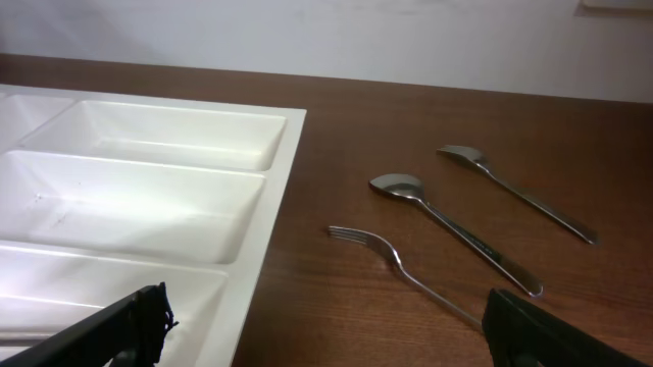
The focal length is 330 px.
Is the closest approach of the TCP's axis to the spoon located at (402, 187) within 5 centimetres? Return a boolean.
false
how far is the spoon located at (402, 187) in front of gripper along the direction its pointing
24.6 centimetres
To get my fingers lined up with the small fork located at (359, 236), which way and how far do I move sideways?
right 3.3 centimetres
